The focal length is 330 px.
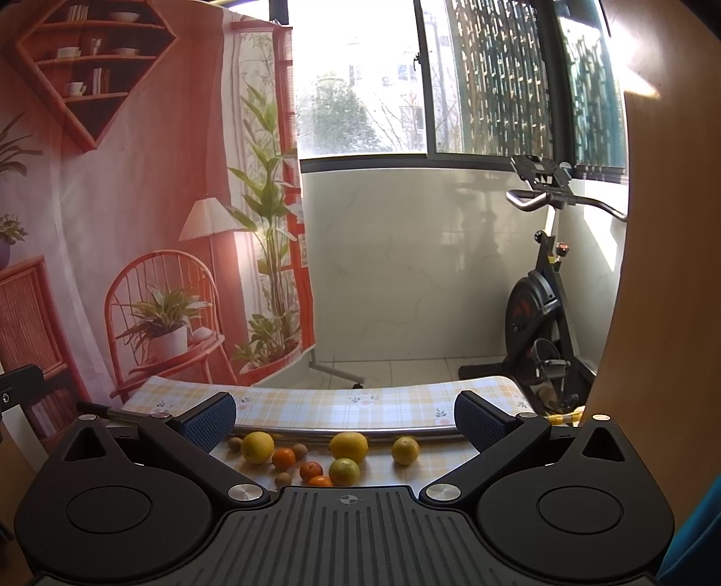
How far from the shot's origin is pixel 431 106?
4.587ft

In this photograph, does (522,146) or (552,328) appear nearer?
(552,328)

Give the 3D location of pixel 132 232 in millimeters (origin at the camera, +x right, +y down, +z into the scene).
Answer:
(-593, -232, 790)

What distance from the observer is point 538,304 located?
1.192 metres

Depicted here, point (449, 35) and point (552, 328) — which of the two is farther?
point (449, 35)

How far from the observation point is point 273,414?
67.4cm

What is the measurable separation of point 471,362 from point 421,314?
0.386 metres

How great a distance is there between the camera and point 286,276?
1361mm

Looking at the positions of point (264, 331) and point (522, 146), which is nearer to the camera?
point (264, 331)

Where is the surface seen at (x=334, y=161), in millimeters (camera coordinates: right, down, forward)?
(-48, -742, 1511)

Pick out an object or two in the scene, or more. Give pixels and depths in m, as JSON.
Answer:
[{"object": "printed room backdrop", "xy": [135, 203], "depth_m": 0.779}, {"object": "yellow-green citrus", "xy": [344, 471], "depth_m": 0.477}, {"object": "metal rail", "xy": [383, 435], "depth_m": 0.566}, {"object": "checked tablecloth", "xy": [343, 408], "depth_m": 0.686}, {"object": "exercise bike", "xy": [541, 293], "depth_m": 1.148}]

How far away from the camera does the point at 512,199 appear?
3.131 feet

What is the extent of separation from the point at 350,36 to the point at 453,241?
1202 millimetres

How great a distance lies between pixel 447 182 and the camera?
4.737ft

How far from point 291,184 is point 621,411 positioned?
1.316m

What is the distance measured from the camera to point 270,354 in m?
1.351

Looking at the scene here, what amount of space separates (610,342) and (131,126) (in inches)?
47.12

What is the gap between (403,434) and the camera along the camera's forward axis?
562 millimetres
